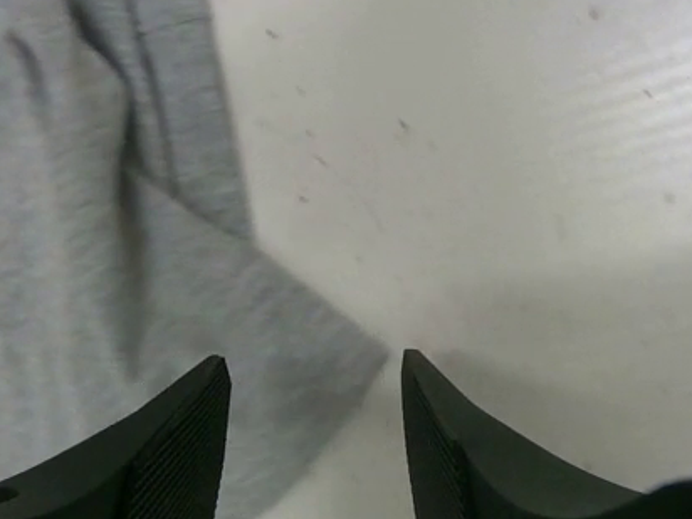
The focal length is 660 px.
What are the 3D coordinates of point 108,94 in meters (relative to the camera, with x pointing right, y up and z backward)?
(-0.078, 0.054, -0.216)

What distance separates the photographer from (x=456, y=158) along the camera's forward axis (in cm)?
16.3

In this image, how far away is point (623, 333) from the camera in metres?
0.147

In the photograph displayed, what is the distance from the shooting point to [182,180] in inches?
8.03

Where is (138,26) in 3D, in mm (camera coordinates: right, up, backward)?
(-65, 73, -208)

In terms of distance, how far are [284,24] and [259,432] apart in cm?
11.8

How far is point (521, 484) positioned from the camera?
7.5 cm

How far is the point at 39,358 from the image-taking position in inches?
9.55

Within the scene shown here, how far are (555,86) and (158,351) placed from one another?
143 mm

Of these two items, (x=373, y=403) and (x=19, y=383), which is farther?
(x=19, y=383)

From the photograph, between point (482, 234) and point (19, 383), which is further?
point (19, 383)

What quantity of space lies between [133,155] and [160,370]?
7.0 cm

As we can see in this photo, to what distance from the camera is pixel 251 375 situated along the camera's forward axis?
197 millimetres

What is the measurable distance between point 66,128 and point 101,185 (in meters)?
0.026

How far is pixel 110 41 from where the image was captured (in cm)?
21.4

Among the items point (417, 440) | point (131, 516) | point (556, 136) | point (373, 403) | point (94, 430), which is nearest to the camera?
point (131, 516)

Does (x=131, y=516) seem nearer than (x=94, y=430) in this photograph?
Yes

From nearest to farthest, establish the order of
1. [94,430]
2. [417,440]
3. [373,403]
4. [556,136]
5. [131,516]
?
[131,516] → [417,440] → [556,136] → [373,403] → [94,430]

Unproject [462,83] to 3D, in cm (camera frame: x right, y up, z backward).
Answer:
(2.8, 4.2, -16.0)

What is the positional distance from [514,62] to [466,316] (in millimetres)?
61

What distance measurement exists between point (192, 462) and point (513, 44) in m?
0.115

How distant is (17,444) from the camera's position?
253mm

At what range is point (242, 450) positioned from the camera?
200 millimetres
